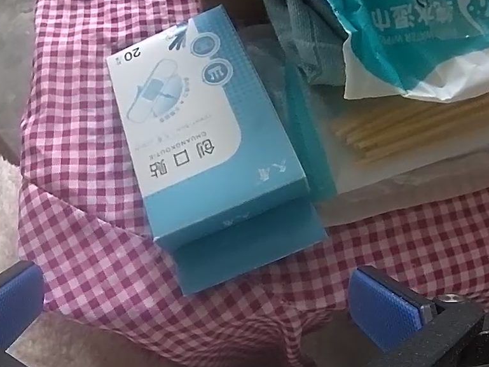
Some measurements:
Can I get the width of the cardboard box at x=217, y=169?
[A] 44 mm
[B] 65 mm
[C] 97 mm
B

Camera distance of the grey-green cloth at x=306, y=25?
[A] 288 mm
[B] 203 mm
[C] 143 mm
[D] 100 mm
B

Please tell me the depth of the cardboard box at x=217, y=169 as seen from the camera.
[A] 196 mm
[B] 56 mm
[C] 30 mm
[D] 105 mm
A

